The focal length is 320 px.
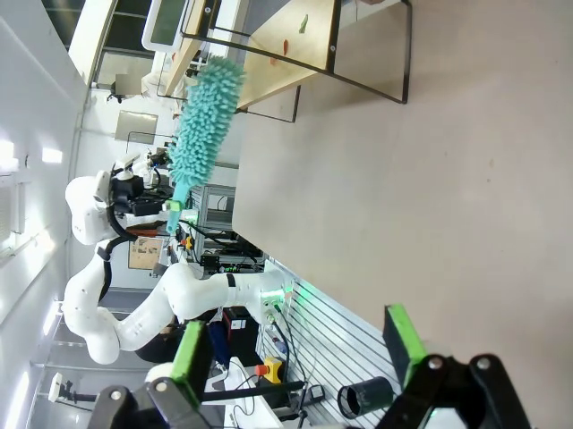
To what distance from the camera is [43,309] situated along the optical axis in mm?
3447

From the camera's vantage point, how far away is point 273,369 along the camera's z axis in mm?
1039

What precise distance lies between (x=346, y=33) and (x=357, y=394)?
31.41 inches

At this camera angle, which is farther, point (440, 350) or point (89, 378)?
point (89, 378)

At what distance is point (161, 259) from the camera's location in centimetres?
333.7

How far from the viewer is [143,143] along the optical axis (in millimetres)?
5223

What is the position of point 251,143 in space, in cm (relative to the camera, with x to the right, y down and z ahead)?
(-12.9, -27.9, 112.3)

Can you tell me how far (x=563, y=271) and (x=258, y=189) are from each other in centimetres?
88.2

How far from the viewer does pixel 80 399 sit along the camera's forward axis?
1.653 ft

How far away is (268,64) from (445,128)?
37.7 cm

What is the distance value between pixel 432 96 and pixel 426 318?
33.4cm

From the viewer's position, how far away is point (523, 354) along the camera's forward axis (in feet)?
0.919

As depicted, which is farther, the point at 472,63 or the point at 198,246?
the point at 198,246

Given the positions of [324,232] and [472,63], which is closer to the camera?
[472,63]

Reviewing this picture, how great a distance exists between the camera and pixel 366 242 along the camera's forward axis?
556mm

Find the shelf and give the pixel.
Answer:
(269,63)

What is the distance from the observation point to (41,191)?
3297 millimetres

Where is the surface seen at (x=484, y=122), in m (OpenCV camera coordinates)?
(0.259, -0.129, 0.353)
